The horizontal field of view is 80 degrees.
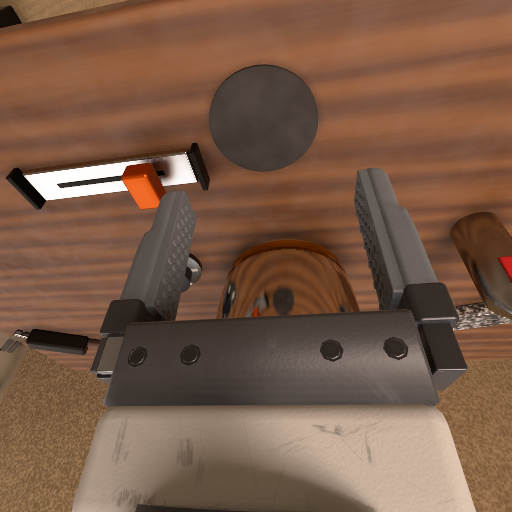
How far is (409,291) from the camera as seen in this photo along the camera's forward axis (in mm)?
80

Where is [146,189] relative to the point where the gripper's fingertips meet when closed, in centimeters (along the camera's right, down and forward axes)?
(-14.3, -5.8, 25.1)

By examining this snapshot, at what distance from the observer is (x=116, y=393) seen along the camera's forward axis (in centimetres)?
6.6

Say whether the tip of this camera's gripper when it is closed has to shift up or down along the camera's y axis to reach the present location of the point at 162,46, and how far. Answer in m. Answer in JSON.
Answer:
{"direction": "up", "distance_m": 0.184}

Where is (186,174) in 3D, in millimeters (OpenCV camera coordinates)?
(-94, -110, 411)

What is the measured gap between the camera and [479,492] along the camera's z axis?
4.370ft

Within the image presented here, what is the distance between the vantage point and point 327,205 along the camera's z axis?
1.521ft

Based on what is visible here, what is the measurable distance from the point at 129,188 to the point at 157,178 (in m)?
0.04

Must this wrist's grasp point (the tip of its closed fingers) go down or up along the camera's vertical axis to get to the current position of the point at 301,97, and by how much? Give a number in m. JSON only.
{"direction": "up", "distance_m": 0.149}

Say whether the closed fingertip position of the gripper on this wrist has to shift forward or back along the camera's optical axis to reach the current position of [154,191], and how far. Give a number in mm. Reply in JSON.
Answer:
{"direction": "forward", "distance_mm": 255}

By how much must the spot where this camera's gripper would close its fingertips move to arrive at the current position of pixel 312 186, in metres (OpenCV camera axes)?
(0.075, -0.074, 0.308)

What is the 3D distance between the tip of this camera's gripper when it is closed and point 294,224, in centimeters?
37.6

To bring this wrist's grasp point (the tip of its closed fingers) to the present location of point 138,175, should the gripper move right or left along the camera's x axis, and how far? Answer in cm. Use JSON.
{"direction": "left", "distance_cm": 14.7}

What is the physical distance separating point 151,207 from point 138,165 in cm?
5.5

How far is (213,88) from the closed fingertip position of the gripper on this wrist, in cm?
26.6

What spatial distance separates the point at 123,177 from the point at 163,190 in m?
0.05

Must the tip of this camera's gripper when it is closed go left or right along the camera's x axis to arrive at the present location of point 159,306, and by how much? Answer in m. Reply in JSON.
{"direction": "left", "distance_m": 0.036}

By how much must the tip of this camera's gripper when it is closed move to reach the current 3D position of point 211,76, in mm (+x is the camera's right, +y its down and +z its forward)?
(-53, -167, 197)

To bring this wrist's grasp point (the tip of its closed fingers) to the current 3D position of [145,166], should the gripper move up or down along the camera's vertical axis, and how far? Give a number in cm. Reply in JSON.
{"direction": "up", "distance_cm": 8.4}

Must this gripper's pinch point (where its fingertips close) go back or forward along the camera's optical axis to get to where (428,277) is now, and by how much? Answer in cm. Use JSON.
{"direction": "back", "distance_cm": 4.5}
